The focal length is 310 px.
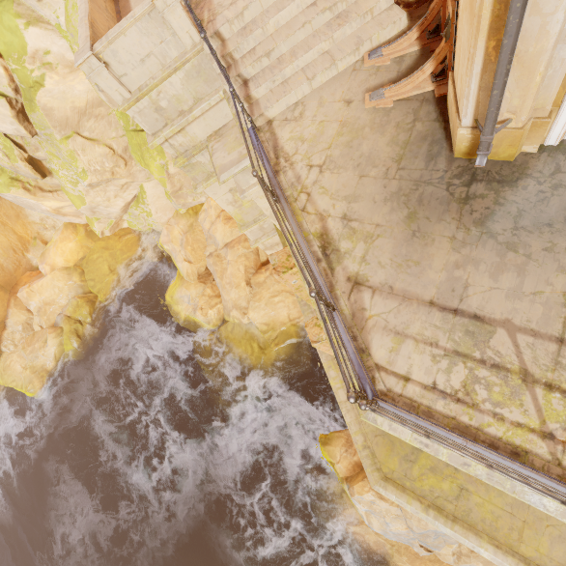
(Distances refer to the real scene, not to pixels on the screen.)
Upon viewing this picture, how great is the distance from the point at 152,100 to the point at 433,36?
20.1 feet

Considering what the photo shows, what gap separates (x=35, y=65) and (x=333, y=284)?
47.4 feet

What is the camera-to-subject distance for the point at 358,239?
4.88 meters

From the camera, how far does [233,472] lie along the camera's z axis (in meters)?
13.4

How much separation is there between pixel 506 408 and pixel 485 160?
3.06 m

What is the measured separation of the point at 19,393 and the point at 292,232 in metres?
25.3

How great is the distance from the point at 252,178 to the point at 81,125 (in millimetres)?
9622

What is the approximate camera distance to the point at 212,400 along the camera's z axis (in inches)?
574

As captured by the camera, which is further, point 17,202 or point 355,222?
point 17,202

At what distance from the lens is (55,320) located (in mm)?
18842

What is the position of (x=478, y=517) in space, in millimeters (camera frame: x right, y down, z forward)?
(4588, 5501, 7523)

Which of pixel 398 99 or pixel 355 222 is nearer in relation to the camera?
pixel 355 222

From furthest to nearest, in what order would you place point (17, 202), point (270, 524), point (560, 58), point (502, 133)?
point (17, 202)
point (270, 524)
point (502, 133)
point (560, 58)

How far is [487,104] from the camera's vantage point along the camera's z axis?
12.3 ft

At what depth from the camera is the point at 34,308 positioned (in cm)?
1857

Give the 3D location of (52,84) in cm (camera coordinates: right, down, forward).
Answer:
(-896, -772, 1160)

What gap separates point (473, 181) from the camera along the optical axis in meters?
4.46

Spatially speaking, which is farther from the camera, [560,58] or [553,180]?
[553,180]

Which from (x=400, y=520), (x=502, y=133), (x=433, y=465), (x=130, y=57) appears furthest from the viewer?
(x=400, y=520)

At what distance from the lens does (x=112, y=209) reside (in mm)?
16973

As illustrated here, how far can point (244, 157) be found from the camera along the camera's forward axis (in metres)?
7.71

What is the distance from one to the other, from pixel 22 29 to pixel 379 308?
1517 centimetres

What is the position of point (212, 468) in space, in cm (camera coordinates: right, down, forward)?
(-314, 826, 1384)
